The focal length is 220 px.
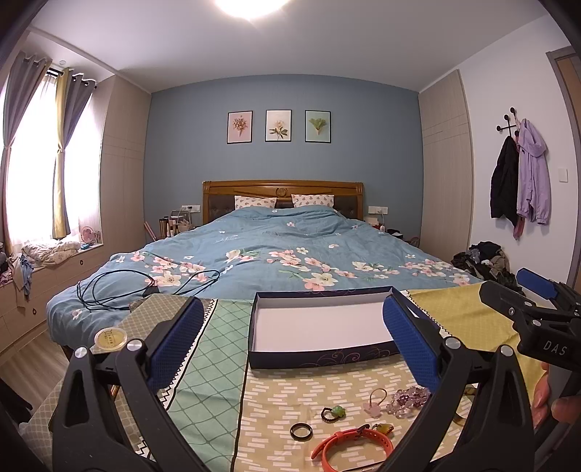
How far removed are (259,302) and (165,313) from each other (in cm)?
19.2

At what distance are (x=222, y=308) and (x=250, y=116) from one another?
246.0 cm

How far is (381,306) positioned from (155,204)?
113.46 inches

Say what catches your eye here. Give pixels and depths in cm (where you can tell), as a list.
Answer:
- pink charm (376, 399): 19.6 cm
- green-stone ring (334, 413)
- small yellow-lidded jar (110, 338)
- shallow dark blue box (319, 357): 26.0 cm
- black ring (301, 430)
- orange band (352, 444)

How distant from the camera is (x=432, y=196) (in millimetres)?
2280

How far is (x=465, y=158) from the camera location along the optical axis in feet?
5.304

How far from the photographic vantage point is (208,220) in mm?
2383

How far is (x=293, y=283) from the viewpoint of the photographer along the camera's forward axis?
26.26 inches

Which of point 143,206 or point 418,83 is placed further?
point 143,206

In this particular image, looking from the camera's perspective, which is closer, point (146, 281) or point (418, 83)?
point (146, 281)

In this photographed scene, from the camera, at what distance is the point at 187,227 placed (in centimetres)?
237.9

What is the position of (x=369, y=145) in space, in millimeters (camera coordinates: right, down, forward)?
(905, -1048, 2384)

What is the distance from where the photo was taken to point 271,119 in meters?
2.329

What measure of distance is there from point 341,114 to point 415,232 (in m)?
1.732

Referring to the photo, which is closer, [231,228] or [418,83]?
[231,228]

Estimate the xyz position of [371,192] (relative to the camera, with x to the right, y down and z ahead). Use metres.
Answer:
(0.921, -0.484, 2.483)

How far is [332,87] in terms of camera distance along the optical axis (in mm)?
2260

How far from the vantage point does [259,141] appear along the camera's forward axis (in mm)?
2372
